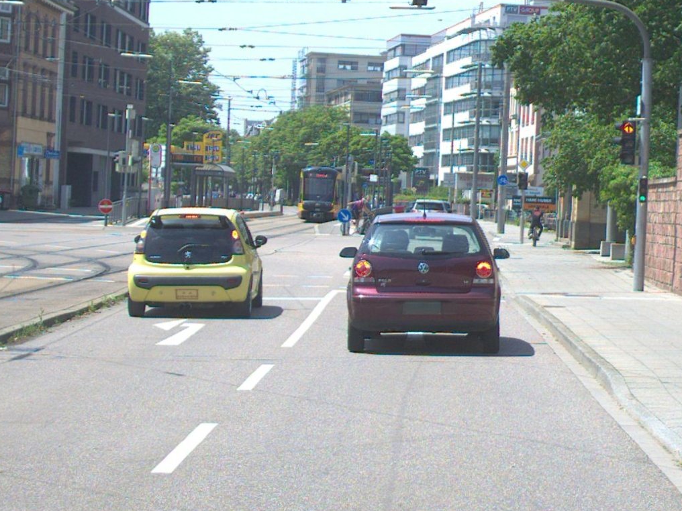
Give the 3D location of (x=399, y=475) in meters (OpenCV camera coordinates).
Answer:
(0.33, 1.23, 12.96)

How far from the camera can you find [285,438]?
14.9 meters

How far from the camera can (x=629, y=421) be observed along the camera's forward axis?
53.5 ft

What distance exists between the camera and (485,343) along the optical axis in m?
24.9

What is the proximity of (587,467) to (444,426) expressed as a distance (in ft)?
7.98

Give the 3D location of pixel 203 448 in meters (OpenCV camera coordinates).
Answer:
(-0.86, 1.19, 14.38)

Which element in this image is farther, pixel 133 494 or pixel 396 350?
pixel 396 350

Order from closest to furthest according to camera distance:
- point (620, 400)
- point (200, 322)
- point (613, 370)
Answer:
point (620, 400), point (613, 370), point (200, 322)

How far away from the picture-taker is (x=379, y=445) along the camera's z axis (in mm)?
14512

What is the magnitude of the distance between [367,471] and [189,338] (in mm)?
12430

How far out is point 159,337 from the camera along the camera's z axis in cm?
2533

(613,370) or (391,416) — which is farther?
(613,370)

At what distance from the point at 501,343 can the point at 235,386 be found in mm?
6512

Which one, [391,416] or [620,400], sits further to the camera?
[620,400]

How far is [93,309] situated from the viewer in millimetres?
29713

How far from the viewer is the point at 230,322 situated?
28.1 meters

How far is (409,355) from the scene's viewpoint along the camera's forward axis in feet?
76.3

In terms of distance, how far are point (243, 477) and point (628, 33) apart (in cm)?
3916

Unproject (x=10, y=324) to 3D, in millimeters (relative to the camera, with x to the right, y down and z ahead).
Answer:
(-3665, 755, 25696)

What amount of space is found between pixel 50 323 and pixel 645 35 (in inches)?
1104

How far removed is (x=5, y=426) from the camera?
15431 millimetres

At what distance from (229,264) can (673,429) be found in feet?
49.8

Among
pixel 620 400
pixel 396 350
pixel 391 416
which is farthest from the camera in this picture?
pixel 396 350
